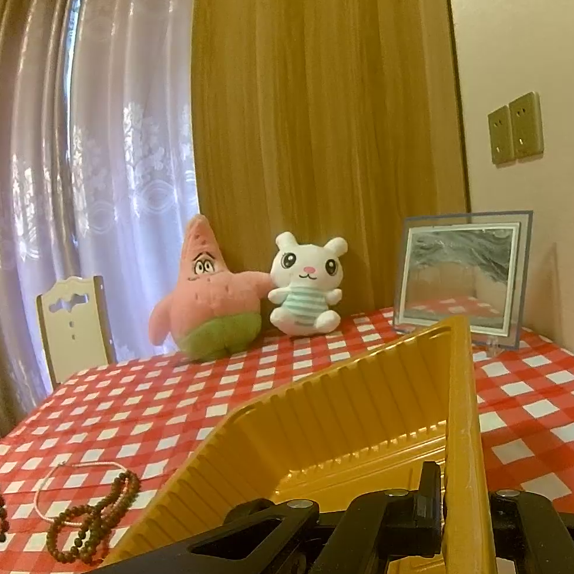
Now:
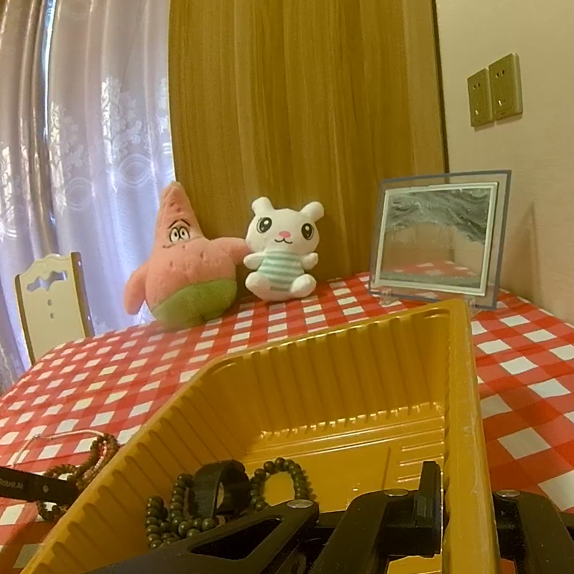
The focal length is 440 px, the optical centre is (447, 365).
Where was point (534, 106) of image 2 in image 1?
[555, 145]
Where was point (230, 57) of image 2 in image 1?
[253, 91]
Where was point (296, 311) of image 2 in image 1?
[321, 347]
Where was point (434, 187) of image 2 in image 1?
[457, 226]
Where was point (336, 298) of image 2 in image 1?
[361, 334]
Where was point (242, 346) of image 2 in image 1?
[267, 382]
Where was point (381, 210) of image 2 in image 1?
[404, 248]
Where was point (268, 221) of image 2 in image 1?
[292, 257]
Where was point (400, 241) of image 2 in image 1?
[425, 280]
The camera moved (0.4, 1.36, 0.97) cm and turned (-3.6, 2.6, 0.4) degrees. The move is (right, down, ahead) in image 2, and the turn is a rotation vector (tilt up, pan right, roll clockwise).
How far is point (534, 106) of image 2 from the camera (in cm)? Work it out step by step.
Match in image 1: (555, 145)
Lens distortion: too large to triangulate
Depth by eye ≈ 44.8 cm
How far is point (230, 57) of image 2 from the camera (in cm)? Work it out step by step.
Match in image 1: (253, 91)
Lens distortion: too large to triangulate
Depth by eye ≈ 55.5 cm
